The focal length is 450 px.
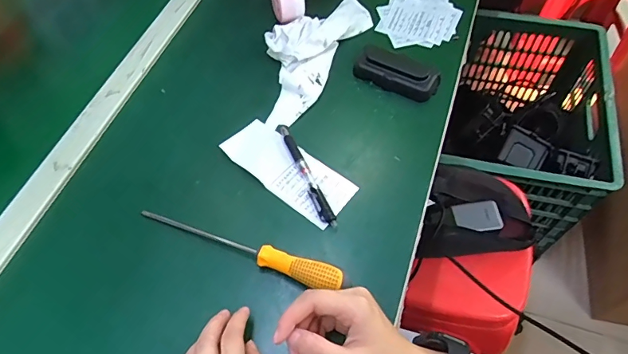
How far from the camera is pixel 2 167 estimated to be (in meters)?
0.64

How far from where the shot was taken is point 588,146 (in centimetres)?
93.6

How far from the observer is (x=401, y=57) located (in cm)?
56.5

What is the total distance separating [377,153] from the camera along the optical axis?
1.741 ft

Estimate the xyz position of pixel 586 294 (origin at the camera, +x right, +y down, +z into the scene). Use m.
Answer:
(0.650, 0.281, 1.063)

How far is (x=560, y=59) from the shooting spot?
42.90 inches

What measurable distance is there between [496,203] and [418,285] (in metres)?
0.18

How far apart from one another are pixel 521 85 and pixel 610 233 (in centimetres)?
42.0

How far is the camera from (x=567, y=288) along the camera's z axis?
107.0cm

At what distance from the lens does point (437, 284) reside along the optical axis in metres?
0.70

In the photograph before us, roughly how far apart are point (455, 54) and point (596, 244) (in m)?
0.71

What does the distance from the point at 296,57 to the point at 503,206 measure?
415 millimetres

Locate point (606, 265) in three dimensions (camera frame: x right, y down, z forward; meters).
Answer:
(0.682, 0.207, 1.036)

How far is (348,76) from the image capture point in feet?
1.91

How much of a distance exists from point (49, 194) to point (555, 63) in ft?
3.65

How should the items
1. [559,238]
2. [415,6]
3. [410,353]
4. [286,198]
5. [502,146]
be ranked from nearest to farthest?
[410,353]
[286,198]
[415,6]
[502,146]
[559,238]

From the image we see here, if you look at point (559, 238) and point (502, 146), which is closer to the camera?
point (502, 146)

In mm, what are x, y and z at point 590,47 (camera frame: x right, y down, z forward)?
(645, -301, 1036)

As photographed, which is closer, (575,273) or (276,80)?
(276,80)

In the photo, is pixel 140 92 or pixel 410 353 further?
pixel 140 92

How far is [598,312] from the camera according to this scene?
3.474 ft

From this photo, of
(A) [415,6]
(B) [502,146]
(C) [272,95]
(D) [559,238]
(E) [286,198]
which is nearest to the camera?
(E) [286,198]

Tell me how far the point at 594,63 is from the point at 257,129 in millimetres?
925
